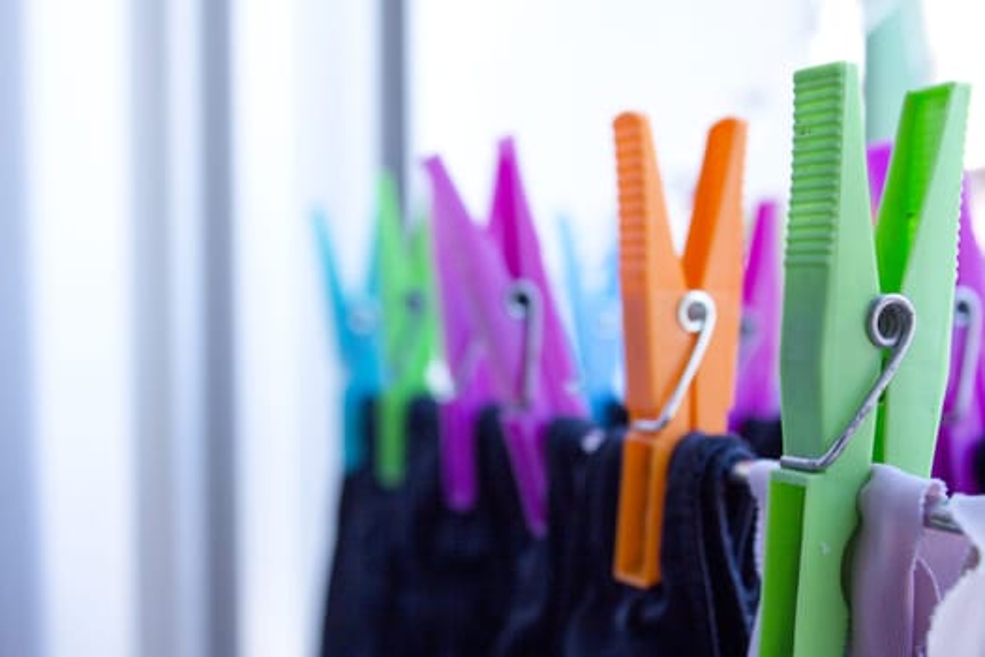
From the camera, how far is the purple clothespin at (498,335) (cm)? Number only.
31.1
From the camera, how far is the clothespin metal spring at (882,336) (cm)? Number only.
23.8
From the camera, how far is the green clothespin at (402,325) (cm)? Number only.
37.0
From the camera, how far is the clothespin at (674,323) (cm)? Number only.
26.9
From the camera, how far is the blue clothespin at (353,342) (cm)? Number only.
37.5
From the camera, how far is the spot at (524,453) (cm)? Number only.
31.5
